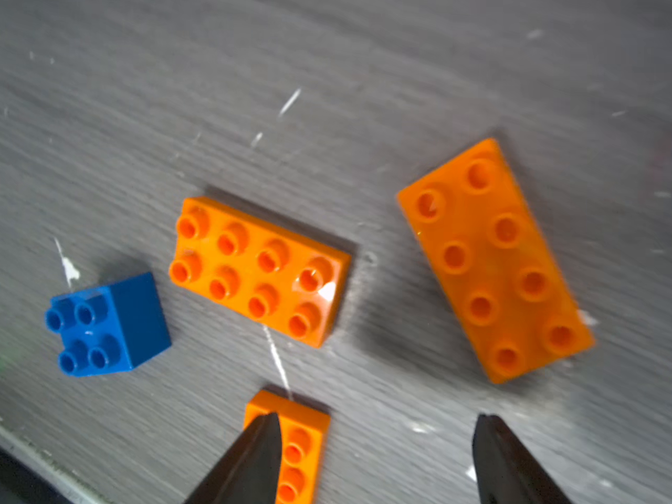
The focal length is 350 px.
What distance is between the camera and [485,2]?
9.1cm

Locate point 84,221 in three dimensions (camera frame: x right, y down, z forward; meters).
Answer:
(-0.105, -0.013, 0.167)

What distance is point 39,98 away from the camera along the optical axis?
0.162 m

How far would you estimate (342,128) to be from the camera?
4.53 inches

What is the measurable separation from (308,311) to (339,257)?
2.0 centimetres

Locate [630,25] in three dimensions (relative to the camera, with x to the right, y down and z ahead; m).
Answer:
(0.077, -0.055, 0.078)

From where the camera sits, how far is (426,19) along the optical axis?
98 mm

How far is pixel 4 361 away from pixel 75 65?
147 millimetres

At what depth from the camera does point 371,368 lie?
0.129 m

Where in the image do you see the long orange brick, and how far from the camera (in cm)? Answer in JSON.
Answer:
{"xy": [293, 459], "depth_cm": 13.6}

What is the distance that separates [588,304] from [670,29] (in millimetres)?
72

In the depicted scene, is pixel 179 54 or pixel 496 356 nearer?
pixel 496 356

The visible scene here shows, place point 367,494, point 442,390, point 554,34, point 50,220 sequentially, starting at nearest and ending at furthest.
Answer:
point 554,34 < point 442,390 < point 367,494 < point 50,220

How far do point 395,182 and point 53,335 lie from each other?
0.586 feet

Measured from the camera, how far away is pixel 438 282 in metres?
0.113

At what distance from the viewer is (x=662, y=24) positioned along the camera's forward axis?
76 millimetres

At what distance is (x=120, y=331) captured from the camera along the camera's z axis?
5.70 inches

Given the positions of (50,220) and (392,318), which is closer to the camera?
(392,318)
